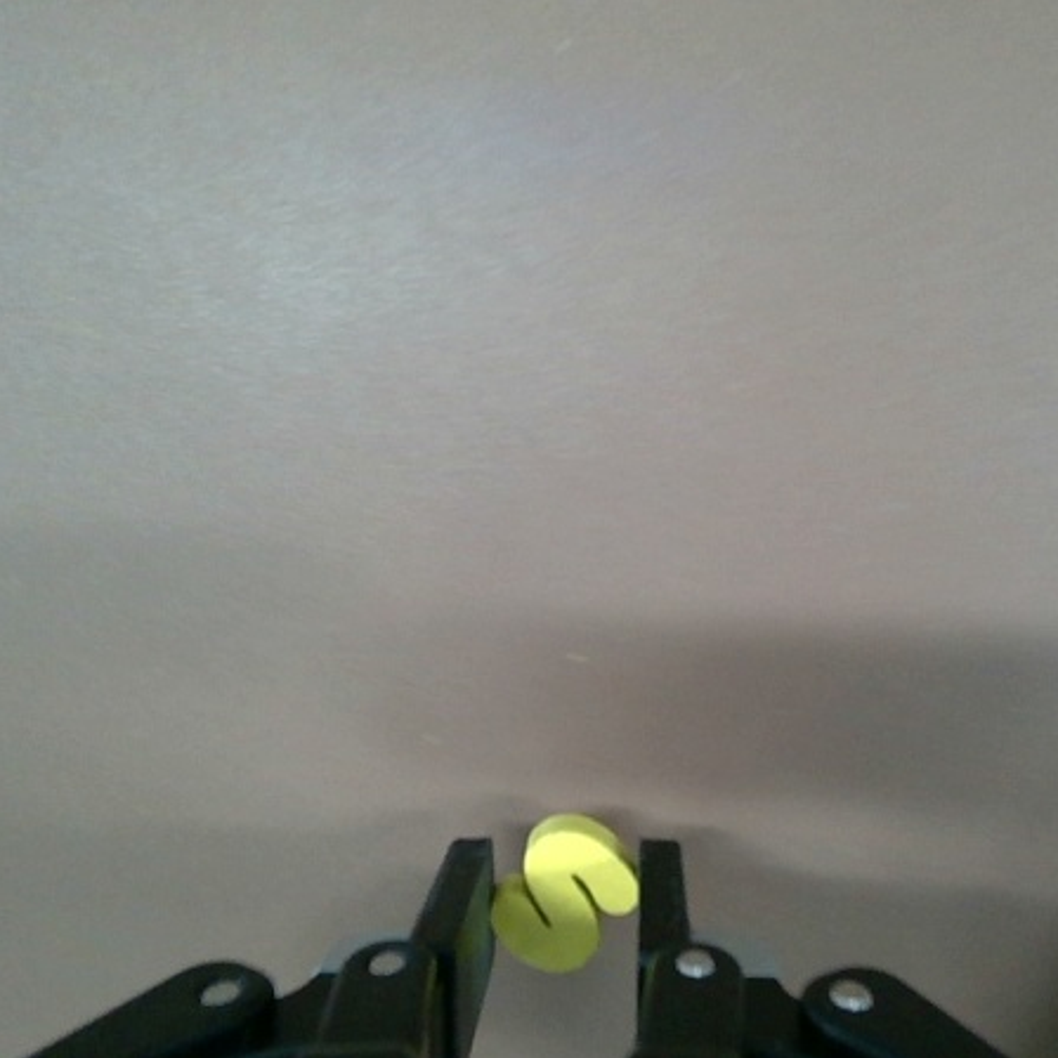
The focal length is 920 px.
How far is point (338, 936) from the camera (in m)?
0.183
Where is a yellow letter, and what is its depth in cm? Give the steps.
Position in the image: (579, 870)
Edge pixels: (513, 950), (612, 836)
Span in the image = sqrt((612 - 513)^2 + (950 - 836)^2) = 151 px
Physical span: about 2.5 cm
Distance = focal length * physical span / span in the image = 920 * 2.5 / 151 = 15.2 cm
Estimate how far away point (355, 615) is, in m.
0.178
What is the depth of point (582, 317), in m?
0.171
